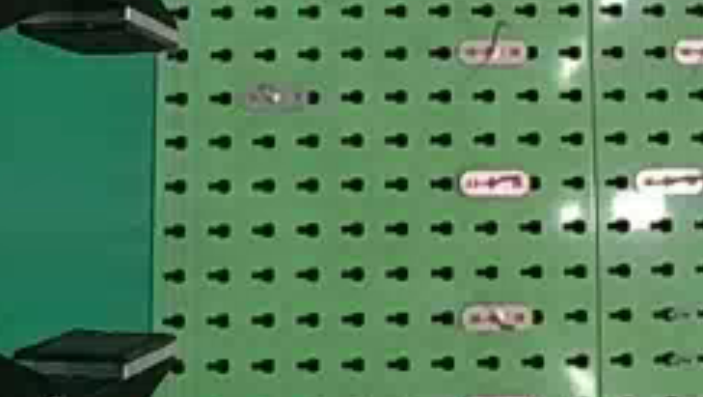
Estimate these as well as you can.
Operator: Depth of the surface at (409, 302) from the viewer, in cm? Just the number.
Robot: 71
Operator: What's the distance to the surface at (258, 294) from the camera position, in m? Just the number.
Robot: 0.74
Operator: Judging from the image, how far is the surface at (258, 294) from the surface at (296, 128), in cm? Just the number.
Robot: 19
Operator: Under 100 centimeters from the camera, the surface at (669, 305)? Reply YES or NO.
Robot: YES
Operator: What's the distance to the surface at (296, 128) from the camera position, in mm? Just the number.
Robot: 740
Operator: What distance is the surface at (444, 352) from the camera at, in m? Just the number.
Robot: 0.71
